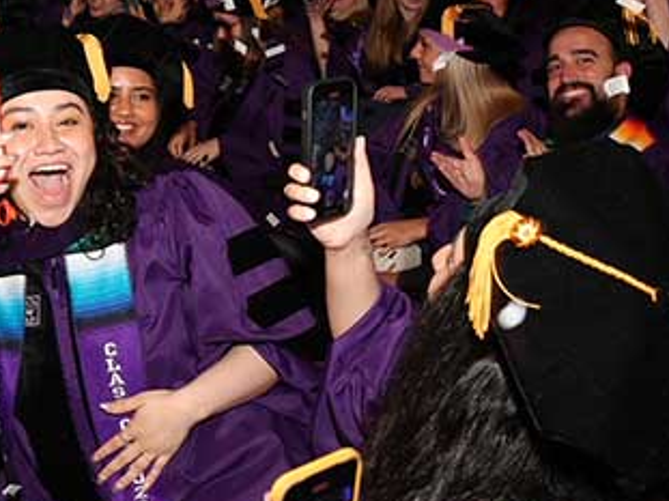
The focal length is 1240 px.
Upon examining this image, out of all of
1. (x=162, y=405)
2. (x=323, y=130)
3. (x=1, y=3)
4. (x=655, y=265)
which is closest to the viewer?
(x=655, y=265)

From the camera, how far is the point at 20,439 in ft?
9.33

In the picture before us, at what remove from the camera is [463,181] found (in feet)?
14.8

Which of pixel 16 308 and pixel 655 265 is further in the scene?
pixel 16 308

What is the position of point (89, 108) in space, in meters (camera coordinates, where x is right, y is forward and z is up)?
(-0.59, 2.93, 0.34)

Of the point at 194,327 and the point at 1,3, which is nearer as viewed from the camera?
the point at 194,327

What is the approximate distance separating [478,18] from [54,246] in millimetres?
2661

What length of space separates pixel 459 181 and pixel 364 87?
2.23 m

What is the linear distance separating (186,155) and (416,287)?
1987 mm

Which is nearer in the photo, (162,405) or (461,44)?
(162,405)

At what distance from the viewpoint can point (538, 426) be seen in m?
1.64

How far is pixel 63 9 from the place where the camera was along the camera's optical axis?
8805mm

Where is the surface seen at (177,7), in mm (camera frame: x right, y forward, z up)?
(-975, 7639, 1512)

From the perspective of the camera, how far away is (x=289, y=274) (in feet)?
9.92

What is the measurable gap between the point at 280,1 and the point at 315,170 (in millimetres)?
6141

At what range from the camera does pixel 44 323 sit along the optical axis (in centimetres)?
282

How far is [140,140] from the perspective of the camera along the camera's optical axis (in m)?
4.43

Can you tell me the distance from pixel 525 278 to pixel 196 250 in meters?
1.43

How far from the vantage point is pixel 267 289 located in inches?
117

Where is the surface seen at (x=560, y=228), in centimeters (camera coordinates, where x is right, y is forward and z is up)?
(29, 166, 3)

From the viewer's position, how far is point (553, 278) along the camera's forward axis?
1.64 metres

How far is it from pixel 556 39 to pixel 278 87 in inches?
96.8

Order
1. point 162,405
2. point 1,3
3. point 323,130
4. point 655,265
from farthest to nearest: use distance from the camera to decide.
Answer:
point 1,3, point 162,405, point 323,130, point 655,265
